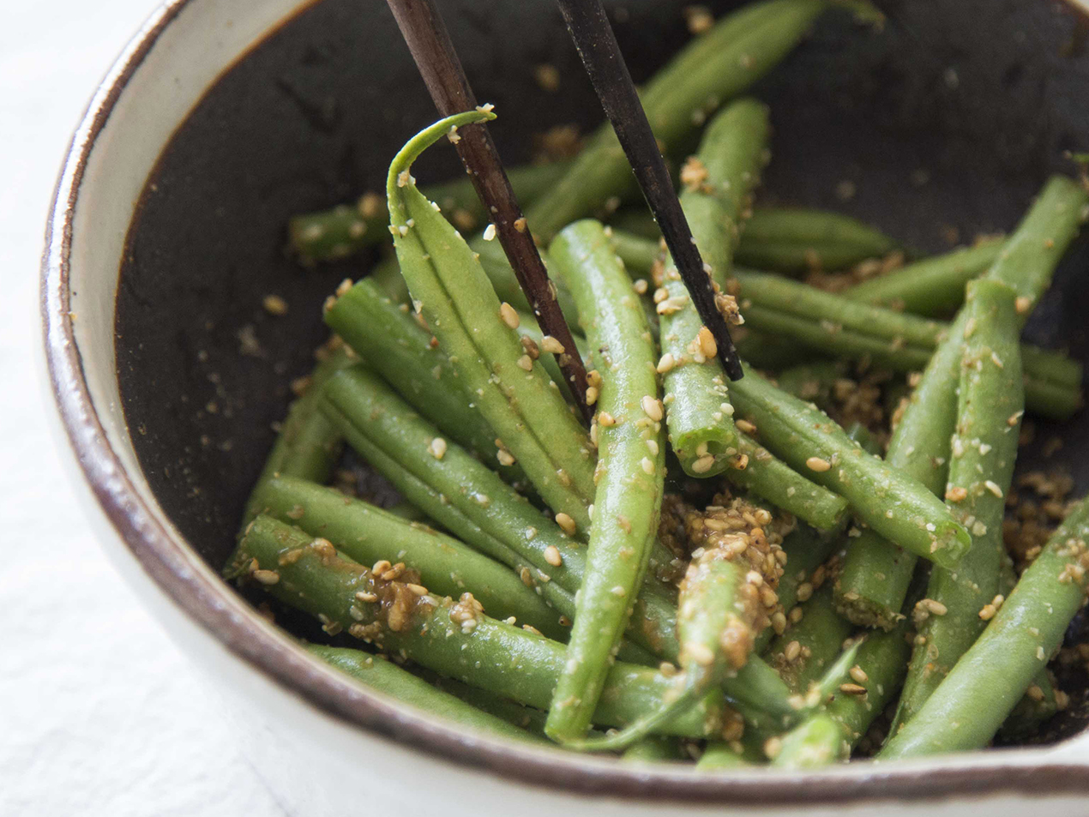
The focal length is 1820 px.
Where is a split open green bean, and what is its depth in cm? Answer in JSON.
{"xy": [974, 493], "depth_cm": 22.9}
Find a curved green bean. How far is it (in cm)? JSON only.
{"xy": [615, 471], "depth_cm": 21.3}
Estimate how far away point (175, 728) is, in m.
0.244
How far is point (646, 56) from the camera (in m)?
0.279
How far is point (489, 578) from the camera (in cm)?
22.0
